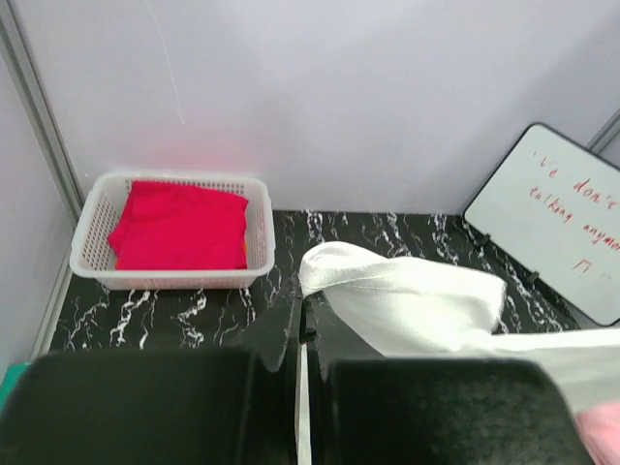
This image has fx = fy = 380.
Prompt: Is it more than 20 mm from the camera to pixel column 434, row 368? (yes/no)
Response: Yes

Prompt: Report the depth value at pixel column 162, row 112.
Response: Somewhere near 694 mm.

Prompt: Estimate, in the real 3D scene, the distance from pixel column 32, row 289 to pixel column 338, row 122.
Response: Around 646 mm.

Prompt: Which is the far one, pixel column 405, row 423 or pixel column 222, row 86?
Response: Pixel column 222, row 86 is further.

